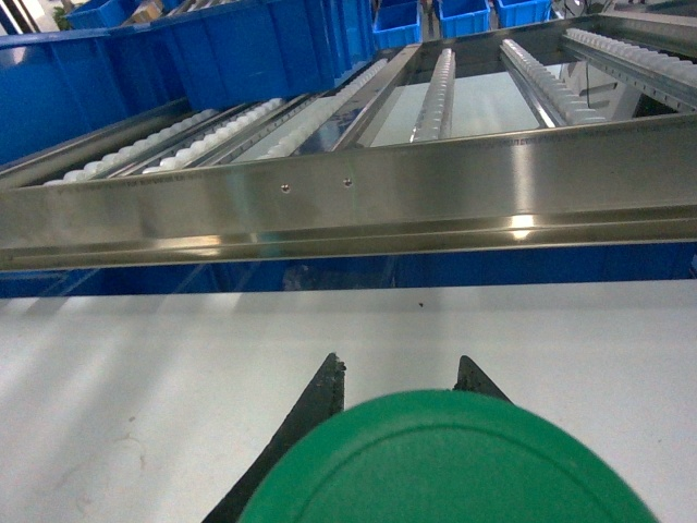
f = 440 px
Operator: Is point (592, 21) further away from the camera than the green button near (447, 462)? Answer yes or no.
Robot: Yes.
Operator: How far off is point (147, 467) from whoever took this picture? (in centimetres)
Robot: About 36.9cm.
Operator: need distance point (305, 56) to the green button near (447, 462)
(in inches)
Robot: I get 33.5in.
